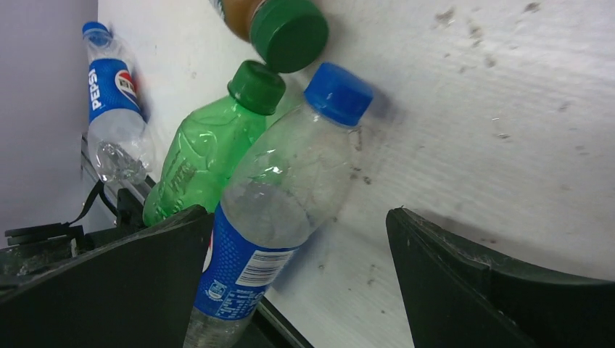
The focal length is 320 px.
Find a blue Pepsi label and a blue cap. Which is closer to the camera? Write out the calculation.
Blue Pepsi label: at (109, 80), depth ≈ 34.5 cm
Blue cap: at (338, 93), depth ≈ 14.1 cm
Compare the depths: 14.1 < 34.5
Closer: blue cap
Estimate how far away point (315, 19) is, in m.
0.159
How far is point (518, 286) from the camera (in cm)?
6.0
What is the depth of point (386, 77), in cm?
16.4
